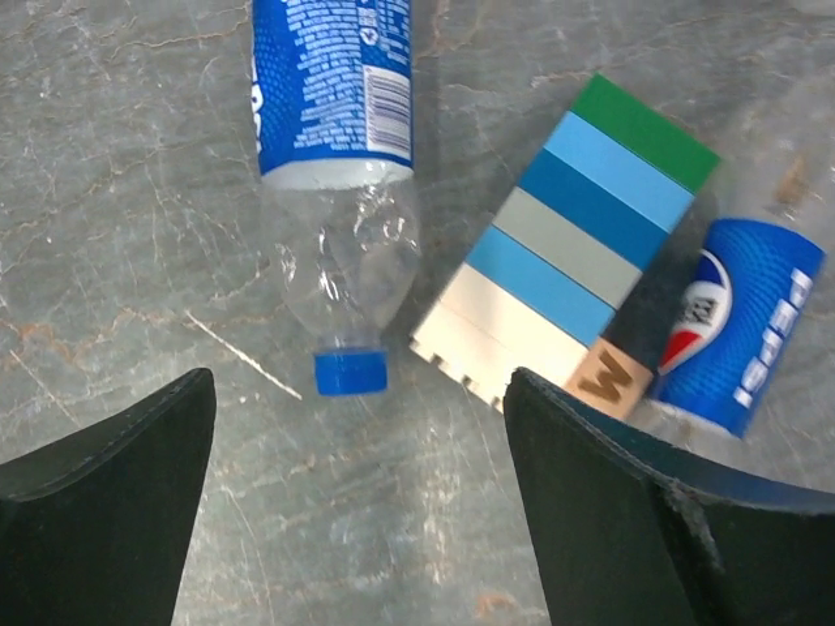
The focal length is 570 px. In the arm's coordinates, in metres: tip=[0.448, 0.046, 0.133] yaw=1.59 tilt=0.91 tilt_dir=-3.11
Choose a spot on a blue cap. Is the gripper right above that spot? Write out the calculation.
Blue cap: at (350, 371)
Where the gripper would land: (363, 361)
Error right in the picture ≈ -0.005 m
Error up in the picture ≈ -0.004 m
Picture right, in the arm's axes = (cos(yaw), sin(yaw)) = (cos(1.59), sin(1.59)) = (-0.019, 1.000)
Picture up, in the arm's axes = (-sin(yaw), cos(yaw)) = (-1.000, -0.019)
Move = error right × picture right + error up × picture up = -0.005 × (-0.019, 1.000) + (-0.004) × (-1.000, -0.019) = (0.004, -0.005) m
Goal = tip + move = (0.448, 0.046) + (0.004, -0.005) = (0.452, 0.041) m
Length of the move = √(0.004² + (-0.005)²) = 0.006 m
Lined up (within 0.02 m)? 0.006 < 0.02, so yes
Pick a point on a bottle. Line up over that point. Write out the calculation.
Bottle: at (332, 44)
Where the gripper would land: (363, 361)
Error right in the picture ≈ -0.012 m
Error up in the picture ≈ 0.121 m
Picture right, in the arm's axes = (cos(yaw), sin(yaw)) = (cos(1.59), sin(1.59)) = (-0.019, 1.000)
Picture up, in the arm's axes = (-sin(yaw), cos(yaw)) = (-1.000, -0.019)
Move = error right × picture right + error up × picture up = -0.012 × (-0.019, 1.000) + 0.121 × (-1.000, -0.019) = (-0.121, -0.014) m
Goal = tip + move = (0.448, 0.046) + (-0.121, -0.014) = (0.327, 0.032) m
Length of the move = √((-0.121)² + (-0.014)²) = 0.122 m
Already lined up (within 0.02 m)? 0.122 ≥ 0.02, so no
